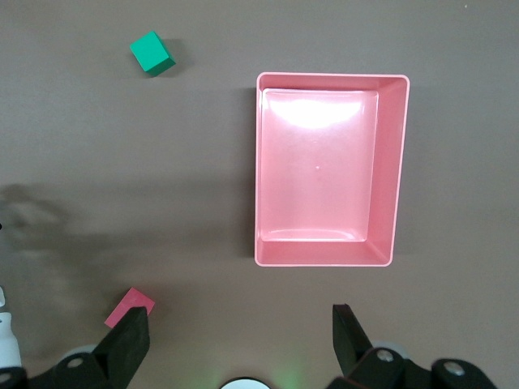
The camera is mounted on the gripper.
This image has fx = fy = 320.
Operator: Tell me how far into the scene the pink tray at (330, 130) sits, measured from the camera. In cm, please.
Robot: 59.9
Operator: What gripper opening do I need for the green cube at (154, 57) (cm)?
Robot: 5.2
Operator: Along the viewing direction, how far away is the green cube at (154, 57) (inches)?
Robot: 20.6
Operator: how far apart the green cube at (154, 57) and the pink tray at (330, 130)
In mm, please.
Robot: 338
